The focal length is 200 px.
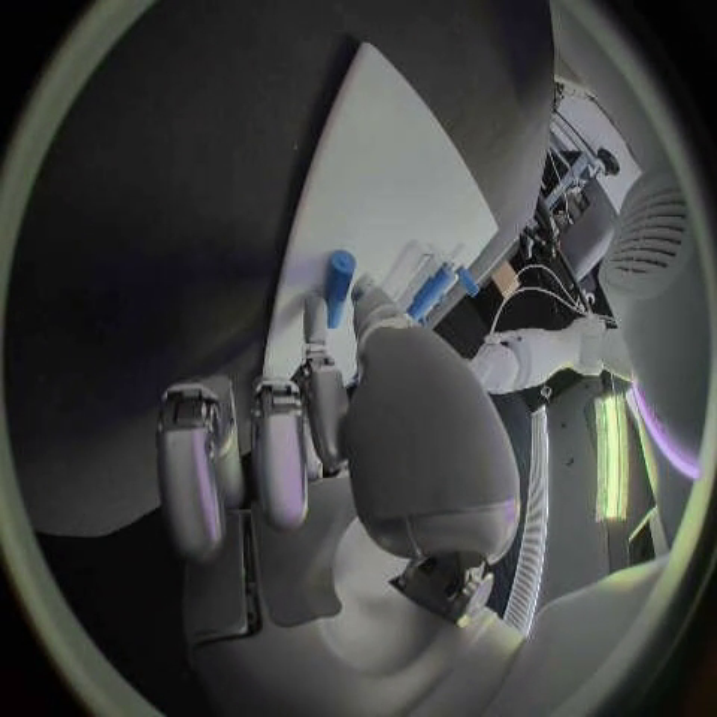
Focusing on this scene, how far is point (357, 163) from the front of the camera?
0.075m

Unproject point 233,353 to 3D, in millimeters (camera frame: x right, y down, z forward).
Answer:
(-82, -3, 122)

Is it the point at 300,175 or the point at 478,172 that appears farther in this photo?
the point at 478,172

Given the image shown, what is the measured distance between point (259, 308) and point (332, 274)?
0.152ft

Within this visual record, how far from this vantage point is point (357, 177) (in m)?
0.081

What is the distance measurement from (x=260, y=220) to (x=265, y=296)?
4.1 cm

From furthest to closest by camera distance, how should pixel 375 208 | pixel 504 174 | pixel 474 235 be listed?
pixel 474 235 > pixel 504 174 > pixel 375 208

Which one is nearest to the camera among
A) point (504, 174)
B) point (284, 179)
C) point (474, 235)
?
point (284, 179)

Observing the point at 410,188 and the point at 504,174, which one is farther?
the point at 504,174

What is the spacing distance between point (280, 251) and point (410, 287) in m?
0.135

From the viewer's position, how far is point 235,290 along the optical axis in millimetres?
88

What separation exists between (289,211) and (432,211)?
0.118m

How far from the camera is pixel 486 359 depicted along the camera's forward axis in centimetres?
38.0

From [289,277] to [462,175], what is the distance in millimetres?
149

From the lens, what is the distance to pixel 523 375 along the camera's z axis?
14.09 inches

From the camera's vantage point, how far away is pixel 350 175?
0.258 feet

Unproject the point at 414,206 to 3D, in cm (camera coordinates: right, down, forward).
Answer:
(4.2, -8.5, 12.3)

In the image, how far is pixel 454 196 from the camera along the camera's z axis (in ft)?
0.459

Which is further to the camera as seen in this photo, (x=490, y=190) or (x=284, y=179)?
(x=490, y=190)

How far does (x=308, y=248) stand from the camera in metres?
0.098

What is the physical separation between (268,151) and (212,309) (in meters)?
0.066

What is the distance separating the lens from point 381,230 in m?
0.123

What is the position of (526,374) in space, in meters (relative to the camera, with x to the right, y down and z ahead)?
(0.386, 0.029, 0.355)
